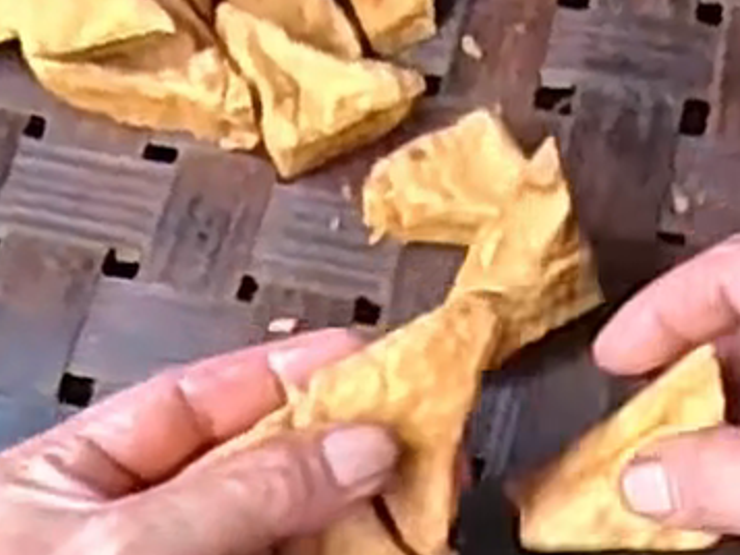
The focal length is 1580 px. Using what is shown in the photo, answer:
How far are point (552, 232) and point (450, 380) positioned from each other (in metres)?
0.08

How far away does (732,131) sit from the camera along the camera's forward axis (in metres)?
0.51

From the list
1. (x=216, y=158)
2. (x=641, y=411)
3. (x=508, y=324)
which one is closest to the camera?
(x=641, y=411)

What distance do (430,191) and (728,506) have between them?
6.49 inches

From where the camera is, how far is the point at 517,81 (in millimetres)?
524

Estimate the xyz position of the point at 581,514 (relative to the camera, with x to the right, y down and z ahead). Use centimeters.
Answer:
(5.3, 6.0, 39.5)

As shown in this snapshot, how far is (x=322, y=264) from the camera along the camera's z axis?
1.657 ft

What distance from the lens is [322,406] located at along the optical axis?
375mm

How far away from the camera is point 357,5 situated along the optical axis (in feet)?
1.75

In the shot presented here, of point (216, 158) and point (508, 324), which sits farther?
point (216, 158)

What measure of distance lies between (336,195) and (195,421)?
0.460 ft

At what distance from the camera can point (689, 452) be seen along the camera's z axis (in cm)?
36.0

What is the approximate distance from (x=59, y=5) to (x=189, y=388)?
0.16m

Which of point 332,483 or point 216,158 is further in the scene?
point 216,158

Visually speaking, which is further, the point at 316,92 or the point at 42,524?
the point at 316,92

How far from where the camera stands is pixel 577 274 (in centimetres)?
45.2

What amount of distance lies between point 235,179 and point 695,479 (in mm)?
215

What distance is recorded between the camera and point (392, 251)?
505mm

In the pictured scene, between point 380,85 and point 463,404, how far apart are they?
0.16 meters

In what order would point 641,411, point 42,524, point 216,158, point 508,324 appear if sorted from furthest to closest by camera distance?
point 216,158 > point 508,324 > point 641,411 > point 42,524

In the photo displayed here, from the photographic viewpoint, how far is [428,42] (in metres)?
0.54

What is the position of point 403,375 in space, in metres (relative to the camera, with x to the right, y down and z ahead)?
(0.008, 0.023, 0.374)

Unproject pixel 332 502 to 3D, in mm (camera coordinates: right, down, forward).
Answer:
(-8, 51, 359)
